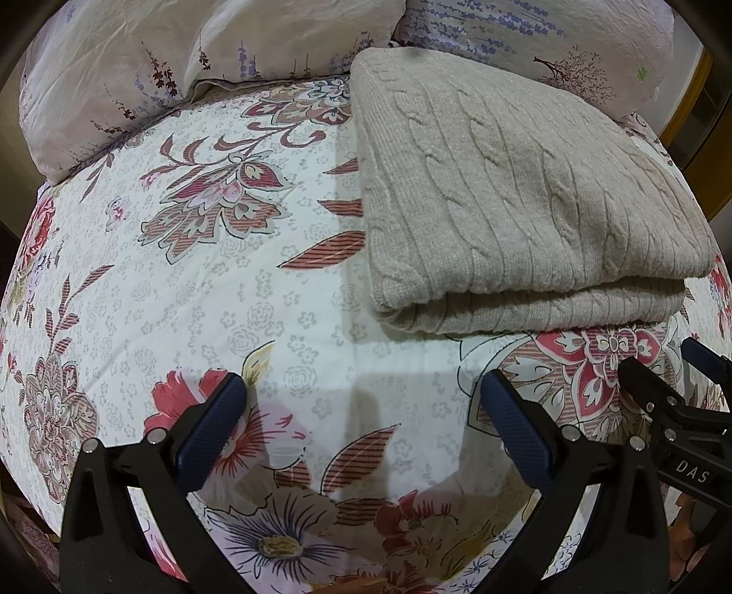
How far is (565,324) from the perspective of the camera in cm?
11.4

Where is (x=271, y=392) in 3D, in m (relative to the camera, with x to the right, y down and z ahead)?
(-0.035, 0.036, 0.110)

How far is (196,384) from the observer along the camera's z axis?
11.0 cm

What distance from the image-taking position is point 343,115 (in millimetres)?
189

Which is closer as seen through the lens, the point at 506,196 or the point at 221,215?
the point at 506,196

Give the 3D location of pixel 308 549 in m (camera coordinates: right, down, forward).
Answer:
(-0.020, 0.097, 0.083)

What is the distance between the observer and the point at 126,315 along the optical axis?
124 mm

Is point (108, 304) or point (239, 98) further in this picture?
point (239, 98)

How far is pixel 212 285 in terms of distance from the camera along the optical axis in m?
0.130

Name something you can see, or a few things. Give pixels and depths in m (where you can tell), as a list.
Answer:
- floral bedsheet (219,283): 0.131 m
- beige cable-knit sweater (512,182)

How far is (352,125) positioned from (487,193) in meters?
0.132

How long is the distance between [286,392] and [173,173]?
18.4cm

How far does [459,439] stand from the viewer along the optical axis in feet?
0.332

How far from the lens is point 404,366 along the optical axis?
0.374 feet

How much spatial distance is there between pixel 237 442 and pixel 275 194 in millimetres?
129

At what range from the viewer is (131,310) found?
0.411 feet

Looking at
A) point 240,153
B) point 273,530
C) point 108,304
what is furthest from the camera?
point 240,153

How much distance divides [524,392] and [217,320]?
14.0cm
